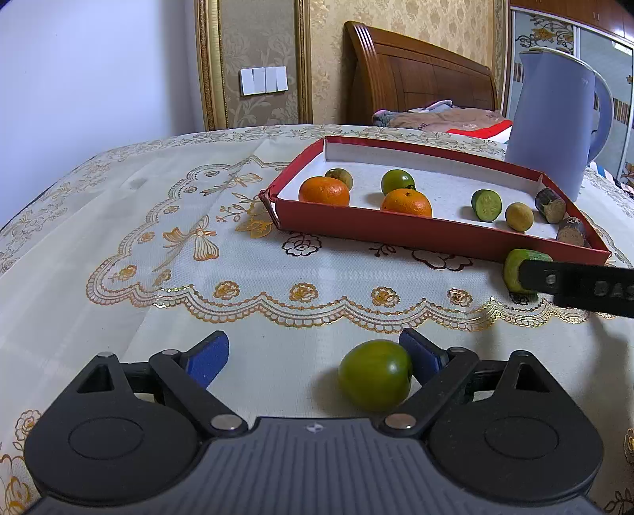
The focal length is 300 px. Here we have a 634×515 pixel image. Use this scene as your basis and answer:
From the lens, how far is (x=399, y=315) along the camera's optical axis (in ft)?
0.582

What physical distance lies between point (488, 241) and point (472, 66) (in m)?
2.218

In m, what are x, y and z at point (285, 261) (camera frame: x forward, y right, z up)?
(0.219, -0.021, 0.002)

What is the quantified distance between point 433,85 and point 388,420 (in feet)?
5.659

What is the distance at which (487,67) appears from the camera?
5.800ft

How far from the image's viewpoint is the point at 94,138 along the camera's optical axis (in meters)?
0.634

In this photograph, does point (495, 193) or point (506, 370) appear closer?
point (506, 370)

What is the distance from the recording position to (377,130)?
0.554 meters

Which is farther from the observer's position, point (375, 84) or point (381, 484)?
point (375, 84)

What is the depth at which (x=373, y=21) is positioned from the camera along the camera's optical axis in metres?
1.002

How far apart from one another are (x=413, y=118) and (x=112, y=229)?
1.098 m

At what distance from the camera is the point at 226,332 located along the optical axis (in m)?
0.167

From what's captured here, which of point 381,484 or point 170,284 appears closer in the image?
point 381,484

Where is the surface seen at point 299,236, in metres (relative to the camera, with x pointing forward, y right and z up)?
(0.245, -0.012, 0.023)

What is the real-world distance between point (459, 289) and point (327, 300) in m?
0.095

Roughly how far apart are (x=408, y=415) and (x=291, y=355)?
0.332ft

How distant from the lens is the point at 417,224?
21.1cm

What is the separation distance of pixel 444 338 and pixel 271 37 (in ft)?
3.317

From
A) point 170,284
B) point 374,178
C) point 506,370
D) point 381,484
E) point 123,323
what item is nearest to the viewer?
point 381,484

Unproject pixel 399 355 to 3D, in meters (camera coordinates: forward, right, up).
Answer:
(0.119, 0.036, -0.039)

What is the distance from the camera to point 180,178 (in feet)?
1.185

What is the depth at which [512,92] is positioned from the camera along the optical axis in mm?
2417

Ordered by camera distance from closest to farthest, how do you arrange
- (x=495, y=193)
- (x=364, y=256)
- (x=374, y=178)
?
(x=364, y=256), (x=495, y=193), (x=374, y=178)
